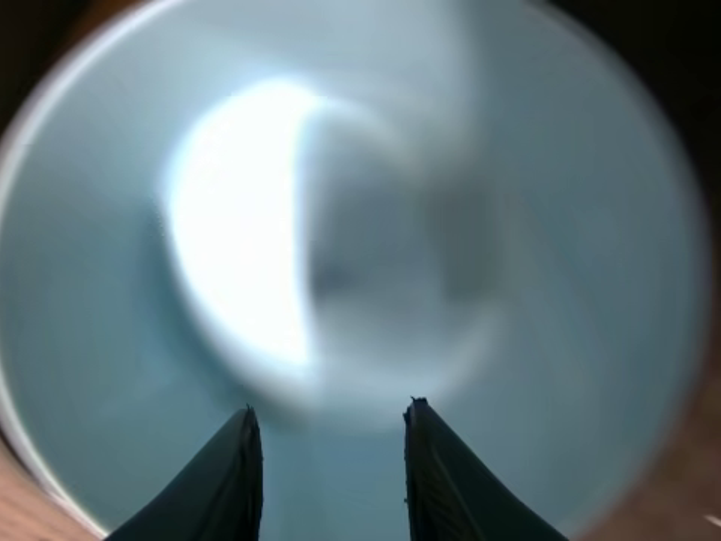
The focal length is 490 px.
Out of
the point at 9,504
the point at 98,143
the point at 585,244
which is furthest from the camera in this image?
the point at 9,504

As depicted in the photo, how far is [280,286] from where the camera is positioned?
12.7 cm

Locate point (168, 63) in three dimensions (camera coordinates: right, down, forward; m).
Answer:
(-0.041, -0.044, 0.100)

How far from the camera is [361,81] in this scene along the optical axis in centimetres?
11.3

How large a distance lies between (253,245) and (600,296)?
0.295 ft

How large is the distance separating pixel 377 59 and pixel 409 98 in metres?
0.012

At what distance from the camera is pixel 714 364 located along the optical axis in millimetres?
148

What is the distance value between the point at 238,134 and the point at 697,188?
0.116 meters

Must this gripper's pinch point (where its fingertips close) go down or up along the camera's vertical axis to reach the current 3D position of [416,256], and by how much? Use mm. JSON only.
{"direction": "up", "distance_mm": 38}

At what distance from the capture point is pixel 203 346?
13.0 centimetres

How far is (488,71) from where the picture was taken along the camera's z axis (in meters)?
0.115

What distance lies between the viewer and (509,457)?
14.1 cm

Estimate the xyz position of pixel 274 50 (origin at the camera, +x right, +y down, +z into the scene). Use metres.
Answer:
(-0.019, -0.049, 0.108)

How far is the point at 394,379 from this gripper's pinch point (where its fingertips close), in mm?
48

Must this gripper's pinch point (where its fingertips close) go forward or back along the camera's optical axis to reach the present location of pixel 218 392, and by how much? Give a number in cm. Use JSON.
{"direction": "forward", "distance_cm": 3.8}

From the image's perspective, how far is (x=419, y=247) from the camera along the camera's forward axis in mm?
128

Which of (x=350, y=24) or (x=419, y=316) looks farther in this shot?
(x=419, y=316)

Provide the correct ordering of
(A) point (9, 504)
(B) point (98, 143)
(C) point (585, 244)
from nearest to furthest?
(B) point (98, 143), (C) point (585, 244), (A) point (9, 504)

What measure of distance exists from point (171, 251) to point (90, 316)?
2.5 cm

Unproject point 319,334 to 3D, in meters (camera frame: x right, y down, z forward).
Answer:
(-0.012, 0.017, 0.133)

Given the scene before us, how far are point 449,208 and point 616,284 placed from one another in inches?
1.81

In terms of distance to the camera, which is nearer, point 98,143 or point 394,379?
point 98,143

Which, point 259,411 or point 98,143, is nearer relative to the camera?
point 98,143

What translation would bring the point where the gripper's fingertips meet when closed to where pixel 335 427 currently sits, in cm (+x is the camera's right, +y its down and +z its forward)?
(0.0, 1.2, 4.8)

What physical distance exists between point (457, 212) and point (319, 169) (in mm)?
37

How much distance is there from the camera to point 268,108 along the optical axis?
113 millimetres

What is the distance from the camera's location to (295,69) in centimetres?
11.1
